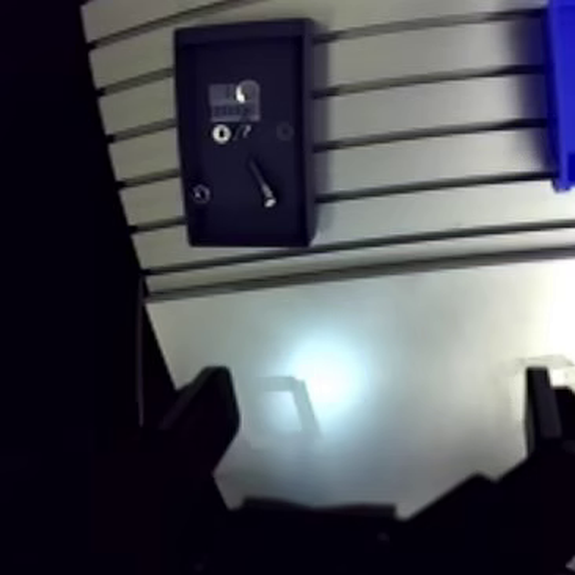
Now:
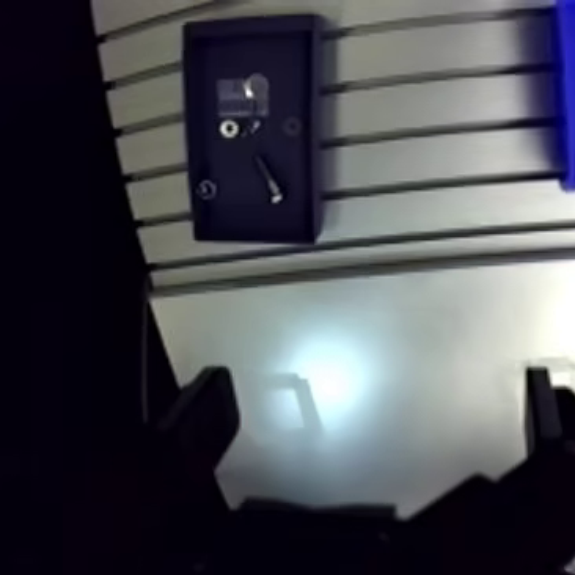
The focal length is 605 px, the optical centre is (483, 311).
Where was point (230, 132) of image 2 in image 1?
[222, 137]
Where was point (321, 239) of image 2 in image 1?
[315, 242]
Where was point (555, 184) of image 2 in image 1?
[547, 184]
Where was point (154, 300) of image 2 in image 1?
[150, 305]
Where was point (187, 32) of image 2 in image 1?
[178, 38]
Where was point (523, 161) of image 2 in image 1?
[515, 161]
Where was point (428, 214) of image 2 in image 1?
[421, 216]
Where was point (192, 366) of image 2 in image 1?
[190, 368]
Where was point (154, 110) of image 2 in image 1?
[147, 116]
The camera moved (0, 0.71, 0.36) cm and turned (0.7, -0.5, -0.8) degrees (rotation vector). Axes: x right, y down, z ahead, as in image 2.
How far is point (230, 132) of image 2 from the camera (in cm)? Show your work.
Match in image 1: (222, 137)
Lens distortion: too large to triangulate
Depth ~ 50.7 cm
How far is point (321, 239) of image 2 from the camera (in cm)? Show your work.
Match in image 1: (315, 242)
Lens distortion: too large to triangulate
Depth ~ 56.5 cm
